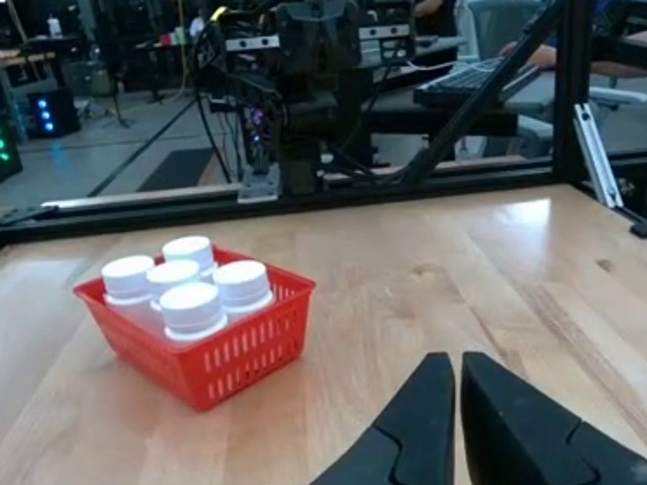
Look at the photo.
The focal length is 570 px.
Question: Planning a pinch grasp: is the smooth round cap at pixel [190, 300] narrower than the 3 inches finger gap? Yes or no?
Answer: Yes.

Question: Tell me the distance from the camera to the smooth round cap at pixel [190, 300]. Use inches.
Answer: Approximately 14.0 inches.

